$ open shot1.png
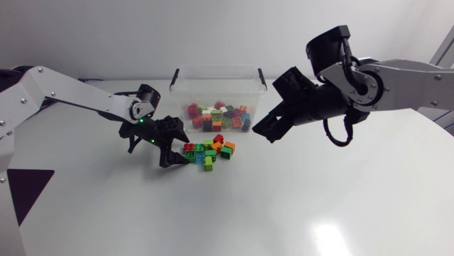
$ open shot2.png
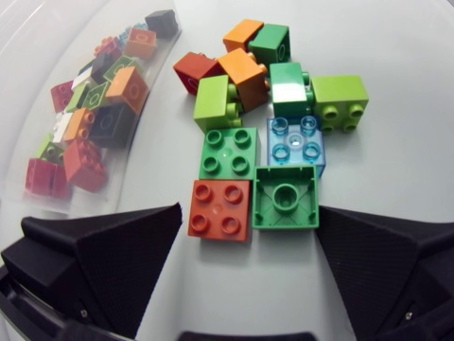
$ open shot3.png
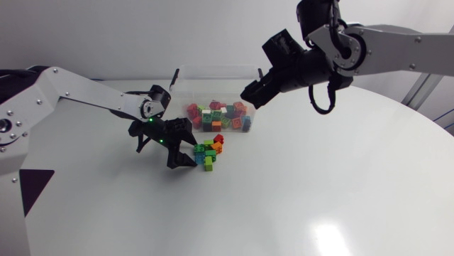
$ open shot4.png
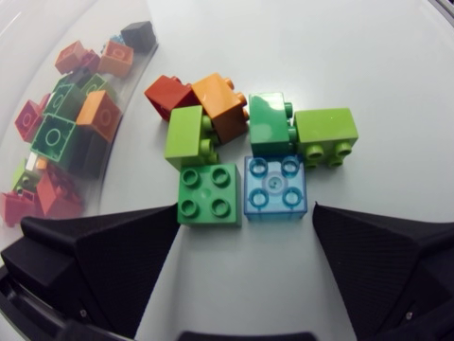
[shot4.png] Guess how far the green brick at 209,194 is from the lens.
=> 0.109 m.
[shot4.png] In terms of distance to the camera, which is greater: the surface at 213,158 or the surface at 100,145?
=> The surface at 100,145.
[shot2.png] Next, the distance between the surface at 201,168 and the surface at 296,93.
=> 0.067 m.
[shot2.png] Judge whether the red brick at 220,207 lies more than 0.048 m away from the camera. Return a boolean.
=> True
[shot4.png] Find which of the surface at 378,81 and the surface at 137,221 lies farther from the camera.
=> The surface at 378,81.
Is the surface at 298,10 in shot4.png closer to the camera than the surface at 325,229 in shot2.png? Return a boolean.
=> False
